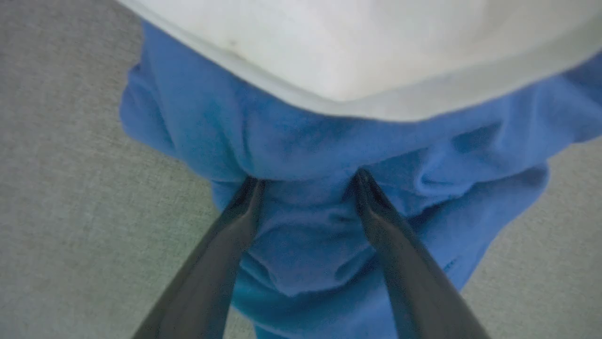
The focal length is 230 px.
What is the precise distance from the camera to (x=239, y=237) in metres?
0.079
